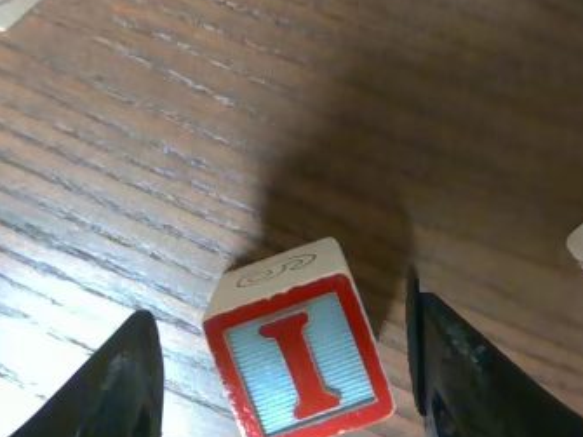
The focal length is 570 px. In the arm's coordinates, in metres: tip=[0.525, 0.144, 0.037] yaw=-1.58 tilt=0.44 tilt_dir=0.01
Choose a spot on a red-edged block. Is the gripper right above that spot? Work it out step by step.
Red-edged block: at (288, 331)
Where the gripper would land: (268, 339)
Error right in the picture ≈ 0.004 m
Error up in the picture ≈ 0.001 m
Picture right, in the arm's axes = (cos(yaw), sin(yaw)) = (cos(-1.58), sin(-1.58)) = (-0.009, -1.000)
Picture up, in the arm's axes = (-sin(yaw), cos(yaw)) = (1.000, -0.009)
Move = error right × picture right + error up × picture up = 0.004 × (-0.009, -1.000) + 0.001 × (1.000, -0.009) = (0.001, -0.004) m
New position = tip + move = (0.525, 0.144) + (0.001, -0.004) = (0.526, 0.140) m
Distance to move = √(0.001² + (-0.004)²) = 0.004 m
Lined up (within 0.02 m)? 0.004 < 0.02, so yes
